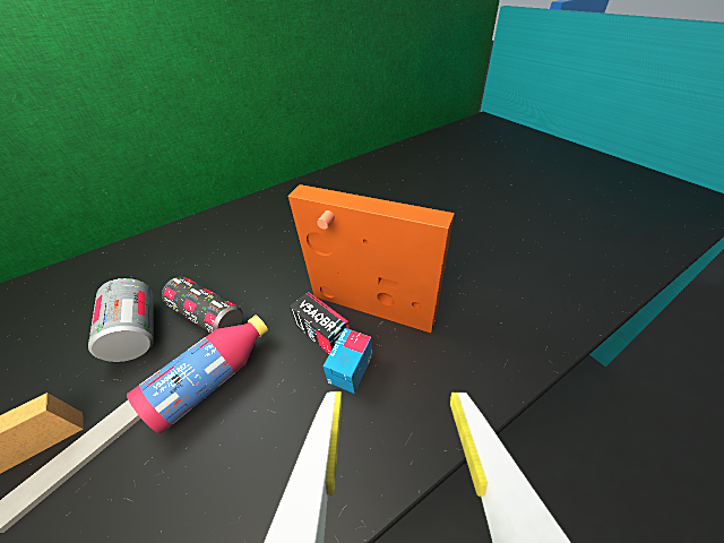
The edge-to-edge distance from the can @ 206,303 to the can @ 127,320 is 16 millimetres.
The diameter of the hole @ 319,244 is 41 millimetres.
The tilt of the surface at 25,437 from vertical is 0 deg.
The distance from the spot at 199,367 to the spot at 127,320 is 144 millimetres.
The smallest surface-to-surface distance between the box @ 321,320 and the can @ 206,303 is 83 millimetres.
